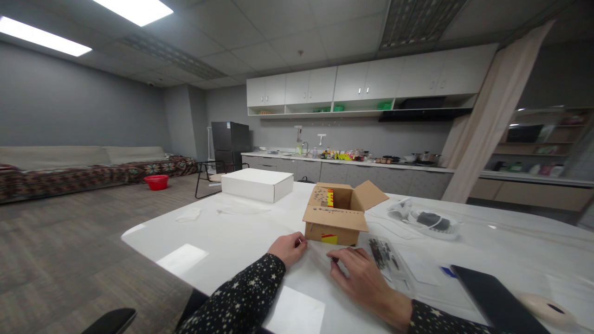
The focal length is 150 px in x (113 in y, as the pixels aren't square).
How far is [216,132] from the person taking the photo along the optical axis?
3.062m

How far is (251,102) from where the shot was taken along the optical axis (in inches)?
108.86

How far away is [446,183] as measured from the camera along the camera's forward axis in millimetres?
2069

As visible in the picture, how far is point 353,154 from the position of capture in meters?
2.463

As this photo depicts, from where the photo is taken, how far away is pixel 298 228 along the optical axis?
544mm

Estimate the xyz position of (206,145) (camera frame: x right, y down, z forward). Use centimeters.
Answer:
(-243.1, -84.6, 393.0)

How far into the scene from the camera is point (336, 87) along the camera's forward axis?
212.5 centimetres

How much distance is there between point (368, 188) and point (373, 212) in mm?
273

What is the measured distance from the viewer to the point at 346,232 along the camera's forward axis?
1.380 ft

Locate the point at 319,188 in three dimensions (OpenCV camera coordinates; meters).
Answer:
(0.093, 0.103, 0.584)

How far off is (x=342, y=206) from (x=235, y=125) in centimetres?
290.4

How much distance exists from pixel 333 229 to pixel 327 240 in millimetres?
56

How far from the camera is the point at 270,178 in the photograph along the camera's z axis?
29.19 inches

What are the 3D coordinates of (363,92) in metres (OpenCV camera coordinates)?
(0.923, -1.413, 2.015)

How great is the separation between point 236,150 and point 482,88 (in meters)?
3.483

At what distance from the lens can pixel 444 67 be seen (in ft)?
5.285
